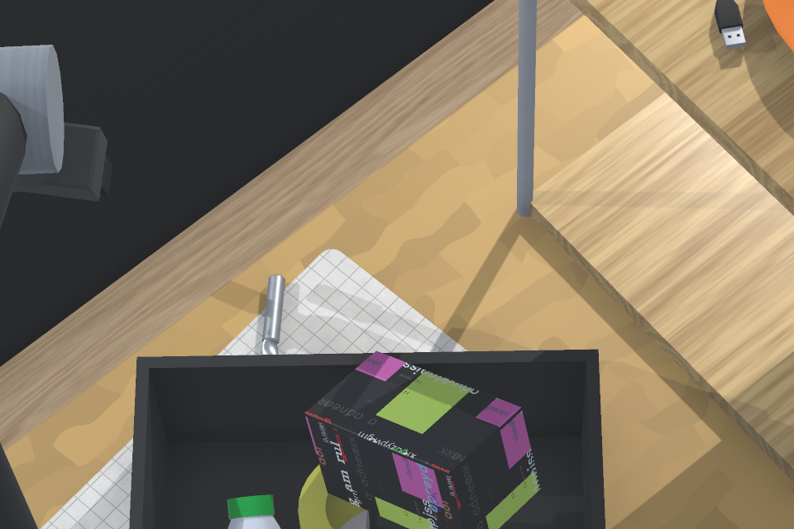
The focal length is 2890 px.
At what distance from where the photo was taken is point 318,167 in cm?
278.7

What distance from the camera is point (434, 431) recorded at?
1.779 meters

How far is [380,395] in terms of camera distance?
1.820m

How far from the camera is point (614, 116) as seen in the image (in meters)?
2.096

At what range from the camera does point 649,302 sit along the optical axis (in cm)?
200.4

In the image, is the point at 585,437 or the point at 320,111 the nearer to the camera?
the point at 585,437

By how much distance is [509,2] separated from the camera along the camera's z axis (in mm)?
2869

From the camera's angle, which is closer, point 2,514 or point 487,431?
point 2,514

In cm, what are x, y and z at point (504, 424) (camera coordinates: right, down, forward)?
(6.6, 9.8, 177.4)

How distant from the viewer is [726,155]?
2.057 metres

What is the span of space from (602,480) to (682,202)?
28.6 centimetres

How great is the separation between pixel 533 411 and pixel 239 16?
72.1 centimetres

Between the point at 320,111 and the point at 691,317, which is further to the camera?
the point at 320,111

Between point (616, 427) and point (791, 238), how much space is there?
187 mm

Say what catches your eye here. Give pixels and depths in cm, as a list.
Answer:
- USB stick (729,23): 172.7 cm

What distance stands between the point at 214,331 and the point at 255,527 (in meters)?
0.198

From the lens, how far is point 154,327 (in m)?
2.710

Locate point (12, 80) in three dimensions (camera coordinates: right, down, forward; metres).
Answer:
(-0.213, -0.102, 1.604)
